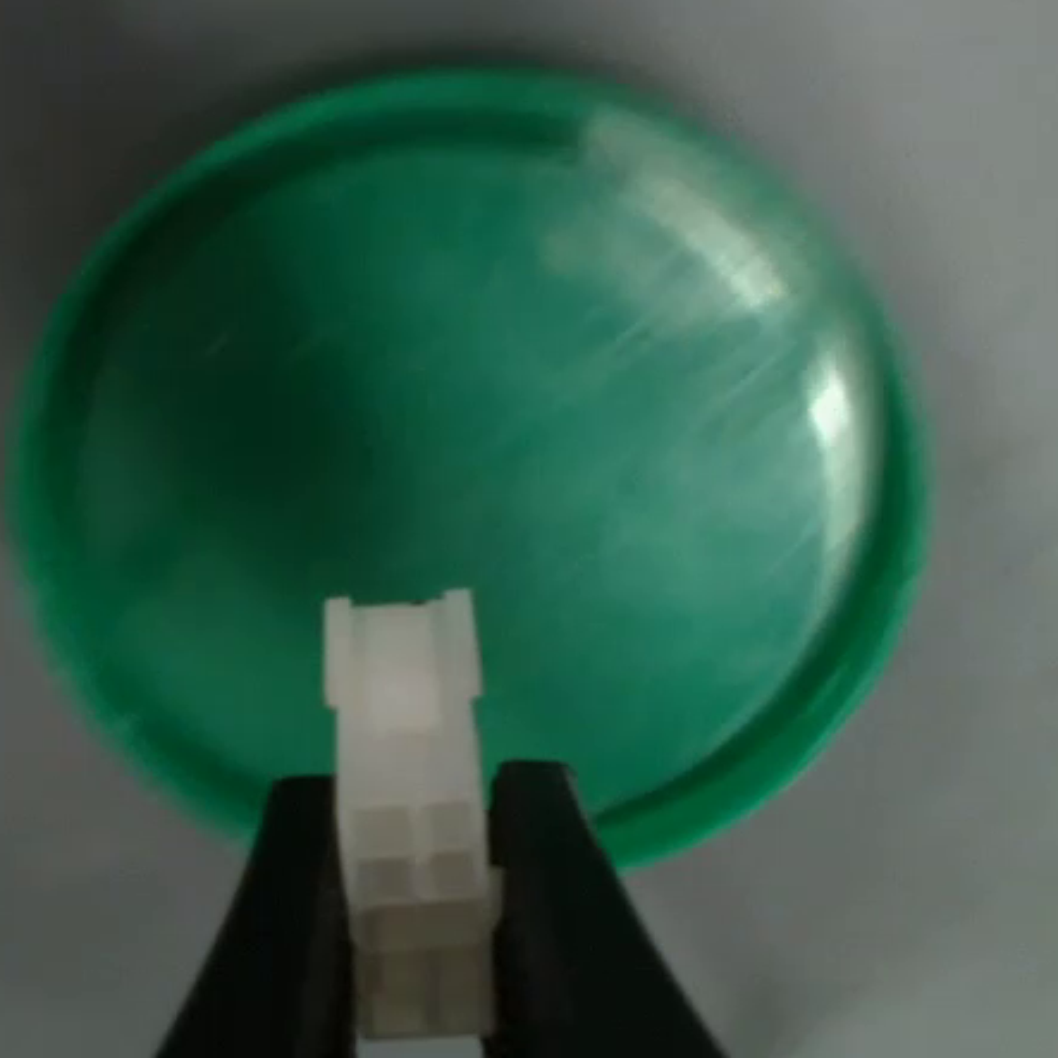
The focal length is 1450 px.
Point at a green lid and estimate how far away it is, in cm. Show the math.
Position in the image: (469, 438)
Opposite edges: (22, 417), (928, 502)
Span in the image = sqrt((928 - 22)^2 + (502 - 417)^2) = 910 px
Physical span ≈ 8.2 cm
Depth = focal length * physical span / span in the image = 1450 * 8.2 / 910 = 13.1 cm
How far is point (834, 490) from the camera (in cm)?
13.3
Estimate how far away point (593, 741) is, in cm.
14.9
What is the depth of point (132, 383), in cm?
13.4
